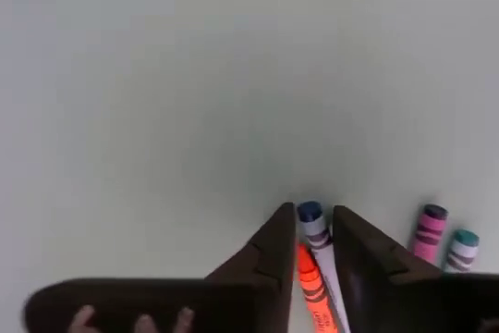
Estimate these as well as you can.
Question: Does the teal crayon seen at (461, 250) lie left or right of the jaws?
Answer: Right

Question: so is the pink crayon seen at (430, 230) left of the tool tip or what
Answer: No

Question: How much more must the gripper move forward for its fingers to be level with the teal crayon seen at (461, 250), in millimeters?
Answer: Roughly 12 millimeters

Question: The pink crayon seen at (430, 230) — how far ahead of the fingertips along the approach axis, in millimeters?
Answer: Roughly 9 millimeters

